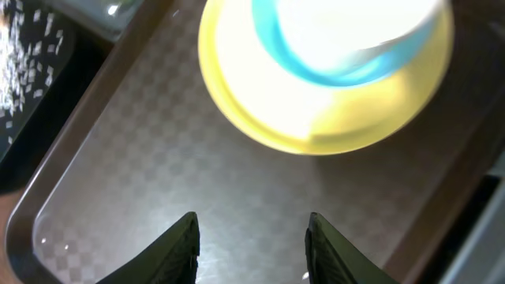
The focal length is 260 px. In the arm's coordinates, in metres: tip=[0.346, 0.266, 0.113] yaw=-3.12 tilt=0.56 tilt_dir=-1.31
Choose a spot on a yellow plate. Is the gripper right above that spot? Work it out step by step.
Yellow plate: at (358, 114)
Going straight down, the gripper lands at: (271, 199)
Gap right in the image ≈ 0.067 m
Gap up in the image ≈ 0.068 m
Image right, in the arm's axes = (cos(yaw), sin(yaw)) = (cos(-3.12), sin(-3.12)) = (-1.000, -0.022)
Image up, in the arm's axes = (-sin(yaw), cos(yaw)) = (0.022, -1.000)
Move = gap right * image right + gap up * image up = 0.067 * (-1.000, -0.022) + 0.068 * (0.022, -1.000) = (-0.066, -0.069) m
New position = tip + move = (0.346, 0.266) + (-0.066, -0.069) = (0.280, 0.197) m
Distance to move = sqrt((-0.066)^2 + (-0.069)^2) = 0.095 m
Lined up (within 0.02 m)? 0.095 >= 0.02, so no
